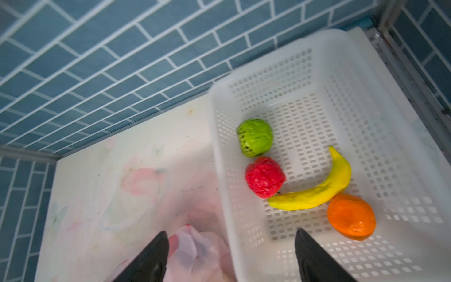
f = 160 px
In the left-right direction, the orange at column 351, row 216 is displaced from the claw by 18 cm right.
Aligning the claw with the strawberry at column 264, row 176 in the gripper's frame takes 7 cm right and 8 cm down.
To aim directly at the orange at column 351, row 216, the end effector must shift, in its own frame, down.
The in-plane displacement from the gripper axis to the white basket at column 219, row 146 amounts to 2 cm left and 5 cm down.
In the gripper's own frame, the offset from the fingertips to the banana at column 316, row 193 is 16 cm right, 11 cm down and 15 cm forward.
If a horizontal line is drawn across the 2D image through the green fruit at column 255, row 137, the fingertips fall below it.
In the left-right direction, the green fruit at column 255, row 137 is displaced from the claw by 5 cm right.
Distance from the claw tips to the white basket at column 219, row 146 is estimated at 21 cm.
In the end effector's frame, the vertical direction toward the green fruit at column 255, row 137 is down.
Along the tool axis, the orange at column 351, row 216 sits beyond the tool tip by 11 cm.
